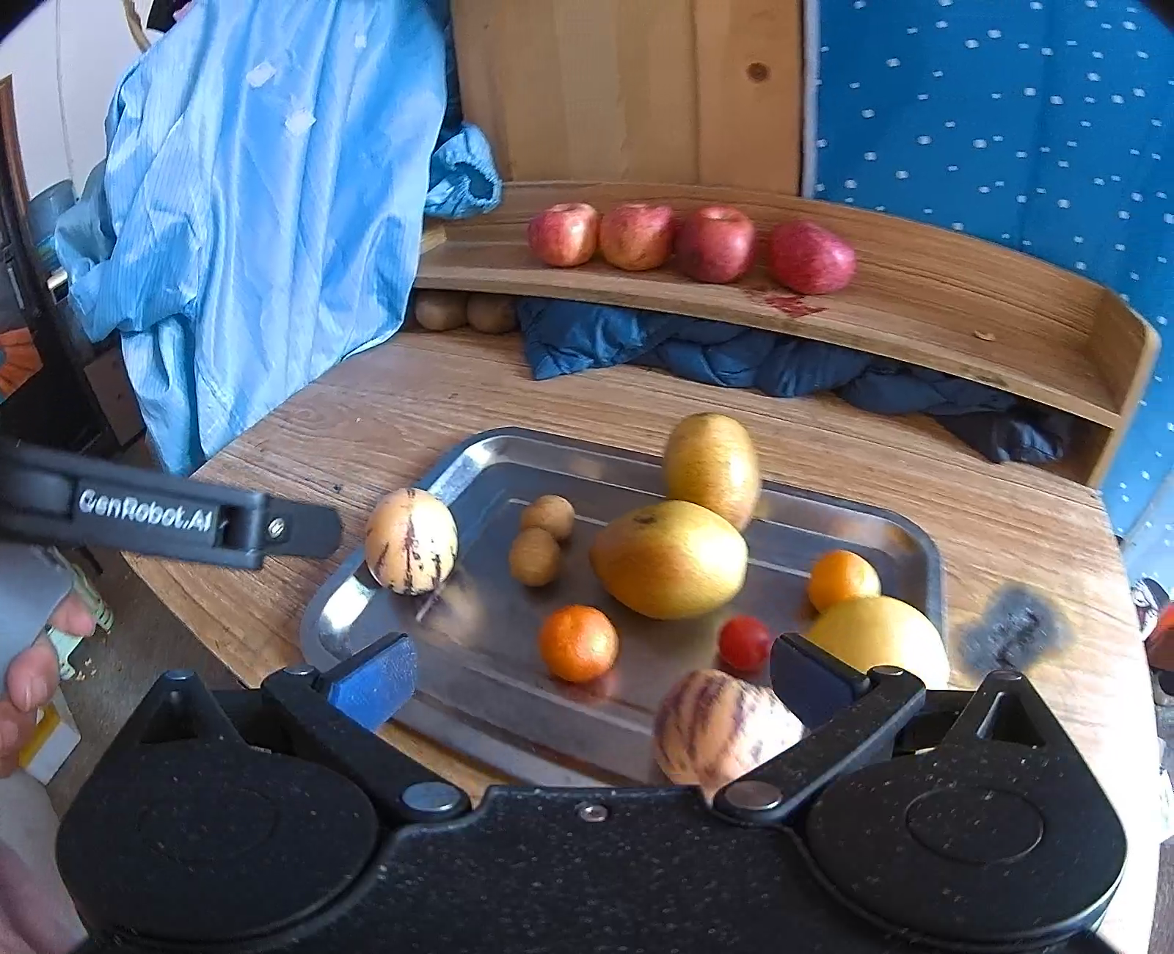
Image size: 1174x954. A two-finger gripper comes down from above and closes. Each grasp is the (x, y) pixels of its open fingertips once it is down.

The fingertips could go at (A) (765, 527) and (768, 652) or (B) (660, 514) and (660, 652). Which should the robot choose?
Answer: B

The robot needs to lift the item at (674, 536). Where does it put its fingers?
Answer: [[580, 535], [760, 570]]

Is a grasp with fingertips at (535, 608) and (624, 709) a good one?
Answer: Yes

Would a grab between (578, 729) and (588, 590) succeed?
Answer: No

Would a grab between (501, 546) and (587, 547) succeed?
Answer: Yes

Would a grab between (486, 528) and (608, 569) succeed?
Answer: No

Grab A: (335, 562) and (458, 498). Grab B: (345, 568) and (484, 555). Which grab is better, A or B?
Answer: B

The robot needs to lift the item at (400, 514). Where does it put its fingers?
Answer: [[349, 587], [475, 515]]

